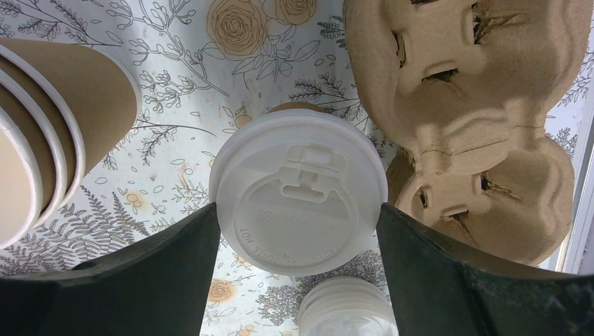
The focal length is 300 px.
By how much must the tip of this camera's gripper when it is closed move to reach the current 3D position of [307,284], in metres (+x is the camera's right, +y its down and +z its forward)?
(0.009, 0.094, 0.150)

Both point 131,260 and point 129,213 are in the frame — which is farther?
point 129,213

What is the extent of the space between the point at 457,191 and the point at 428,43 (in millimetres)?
109

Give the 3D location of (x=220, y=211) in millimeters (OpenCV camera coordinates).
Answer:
(-37, 19, 142)

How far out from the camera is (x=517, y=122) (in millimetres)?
163

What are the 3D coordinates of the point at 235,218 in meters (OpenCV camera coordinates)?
(-0.030, 0.022, 0.144)

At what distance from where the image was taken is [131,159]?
236mm

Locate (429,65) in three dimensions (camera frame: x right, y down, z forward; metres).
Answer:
(0.078, -0.064, 0.180)

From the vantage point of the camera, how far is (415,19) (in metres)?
0.168

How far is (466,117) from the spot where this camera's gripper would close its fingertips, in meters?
0.099

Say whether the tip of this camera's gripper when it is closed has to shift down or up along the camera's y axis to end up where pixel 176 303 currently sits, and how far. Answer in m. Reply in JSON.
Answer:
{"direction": "down", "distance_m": 0.023}

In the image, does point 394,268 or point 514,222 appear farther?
point 514,222

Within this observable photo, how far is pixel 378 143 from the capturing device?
0.236 metres

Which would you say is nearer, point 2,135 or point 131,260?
point 131,260

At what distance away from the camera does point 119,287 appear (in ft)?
0.213

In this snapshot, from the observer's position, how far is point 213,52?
0.670 ft

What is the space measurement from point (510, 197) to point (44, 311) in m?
0.239

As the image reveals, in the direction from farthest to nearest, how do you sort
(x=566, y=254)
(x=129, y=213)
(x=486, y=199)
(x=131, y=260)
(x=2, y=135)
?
1. (x=566, y=254)
2. (x=129, y=213)
3. (x=486, y=199)
4. (x=2, y=135)
5. (x=131, y=260)

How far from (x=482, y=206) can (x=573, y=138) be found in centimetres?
9.8

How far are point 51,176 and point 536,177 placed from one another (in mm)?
249

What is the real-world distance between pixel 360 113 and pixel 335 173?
108 mm

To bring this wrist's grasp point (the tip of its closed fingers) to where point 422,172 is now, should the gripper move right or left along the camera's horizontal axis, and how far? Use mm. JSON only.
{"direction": "right", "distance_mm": 70}

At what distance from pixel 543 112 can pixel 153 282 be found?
192mm

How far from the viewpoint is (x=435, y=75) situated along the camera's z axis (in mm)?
186

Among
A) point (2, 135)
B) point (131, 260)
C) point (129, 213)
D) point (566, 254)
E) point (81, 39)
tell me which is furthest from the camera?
point (566, 254)

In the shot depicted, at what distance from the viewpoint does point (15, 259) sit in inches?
10.83

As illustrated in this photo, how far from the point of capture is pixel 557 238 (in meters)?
0.191
